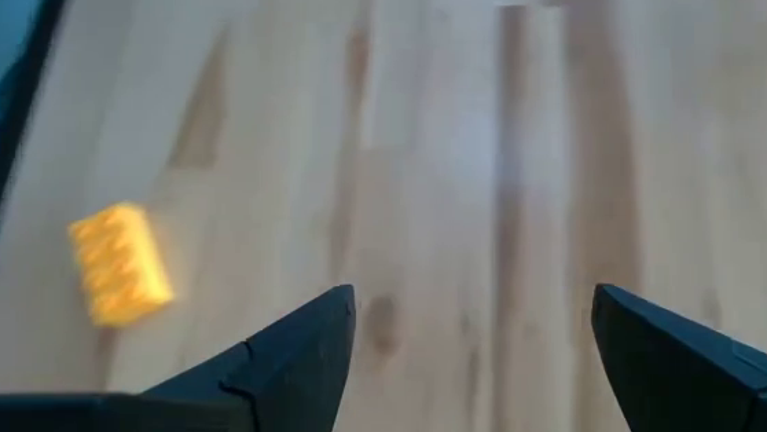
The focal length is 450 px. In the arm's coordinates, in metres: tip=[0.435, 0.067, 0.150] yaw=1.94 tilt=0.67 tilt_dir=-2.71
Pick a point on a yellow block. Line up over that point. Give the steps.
Yellow block: pixel (127, 285)
Going straight down, the gripper lands at: (466, 342)
Gap right in the image ≈ -0.191 m
Gap up in the image ≈ 0.028 m
Image right, in the arm's axes = (cos(yaw), sin(yaw)) = (cos(1.94), sin(1.94)) = (-0.361, 0.933)
Image up, in the arm's axes = (-sin(yaw), cos(yaw)) = (-0.933, -0.361)
Move = gap right × image right + gap up × image up = -0.191 × (-0.361, 0.933) + 0.028 × (-0.933, -0.361) = (0.043, -0.188) m
Target = tip + move = (0.435, 0.067) + (0.043, -0.188) = (0.478, -0.121) m
Length of the move = √(0.043² + (-0.188)²) = 0.193 m
Already lined up (within 0.02 m)? 0.193 ≥ 0.02, so no
